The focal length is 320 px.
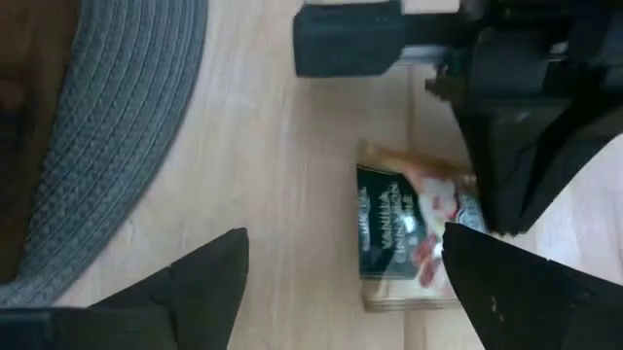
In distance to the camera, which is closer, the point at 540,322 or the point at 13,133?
the point at 540,322

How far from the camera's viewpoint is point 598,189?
0.167 meters

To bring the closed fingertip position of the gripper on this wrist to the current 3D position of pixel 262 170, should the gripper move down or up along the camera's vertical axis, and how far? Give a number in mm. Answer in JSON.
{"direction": "up", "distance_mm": 22}

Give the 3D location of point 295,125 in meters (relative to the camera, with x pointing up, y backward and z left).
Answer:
(0.023, -0.141, 0.008)

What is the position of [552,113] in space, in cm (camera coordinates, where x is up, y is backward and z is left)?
(2.2, -10.5, -8.0)

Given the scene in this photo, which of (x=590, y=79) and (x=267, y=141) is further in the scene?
(x=267, y=141)

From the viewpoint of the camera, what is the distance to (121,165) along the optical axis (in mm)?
121

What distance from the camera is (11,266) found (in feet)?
0.341

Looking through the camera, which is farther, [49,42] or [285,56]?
[285,56]

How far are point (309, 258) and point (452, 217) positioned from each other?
0.066m

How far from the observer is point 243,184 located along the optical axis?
0.131 metres

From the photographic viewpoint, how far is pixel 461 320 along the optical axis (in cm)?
13.7

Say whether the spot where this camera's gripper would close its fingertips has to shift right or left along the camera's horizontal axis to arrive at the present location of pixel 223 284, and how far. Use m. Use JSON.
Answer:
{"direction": "left", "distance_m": 0.034}

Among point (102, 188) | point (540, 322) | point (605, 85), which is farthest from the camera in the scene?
point (102, 188)

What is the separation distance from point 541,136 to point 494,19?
0.150ft

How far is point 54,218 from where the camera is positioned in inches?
4.47

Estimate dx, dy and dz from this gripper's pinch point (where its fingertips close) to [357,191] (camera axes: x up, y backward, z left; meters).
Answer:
(0.014, -0.026, -0.008)

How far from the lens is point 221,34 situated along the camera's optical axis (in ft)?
0.469

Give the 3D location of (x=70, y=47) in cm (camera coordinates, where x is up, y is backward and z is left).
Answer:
(5.3, -12.4, 9.7)

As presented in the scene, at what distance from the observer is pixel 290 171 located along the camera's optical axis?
136mm

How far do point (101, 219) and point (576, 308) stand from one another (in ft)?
0.462

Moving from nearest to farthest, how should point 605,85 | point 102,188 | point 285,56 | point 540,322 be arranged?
point 540,322
point 605,85
point 102,188
point 285,56

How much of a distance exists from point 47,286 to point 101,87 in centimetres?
7.7

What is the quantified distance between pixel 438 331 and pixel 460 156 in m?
0.081

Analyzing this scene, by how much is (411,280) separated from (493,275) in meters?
0.055

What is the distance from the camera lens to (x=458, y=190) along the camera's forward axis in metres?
0.143

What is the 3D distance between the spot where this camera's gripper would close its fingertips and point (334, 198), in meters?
0.030
